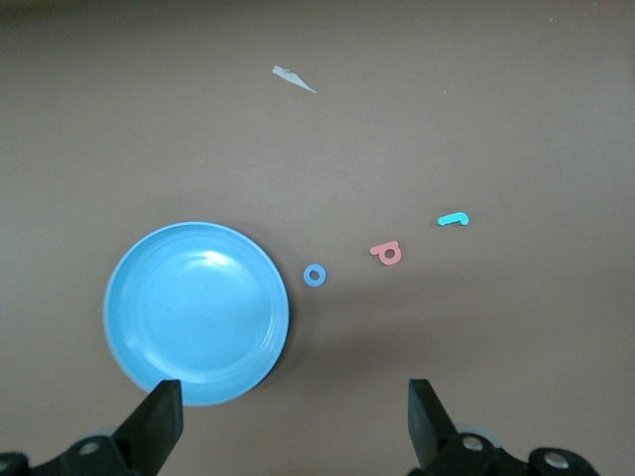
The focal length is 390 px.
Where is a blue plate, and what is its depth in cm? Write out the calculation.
Pixel: (196, 302)
Edge pixels: (110, 281), (284, 343)
Span in the image = √((284 - 110)² + (343 - 281)²) = 185 px
Real span ≈ 19.8 cm
Depth = focal length × real span / span in the image = 390 × 19.8 / 185 = 41.7 cm
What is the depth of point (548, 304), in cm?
43.4
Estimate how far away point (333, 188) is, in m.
0.430
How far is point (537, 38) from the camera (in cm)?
42.5
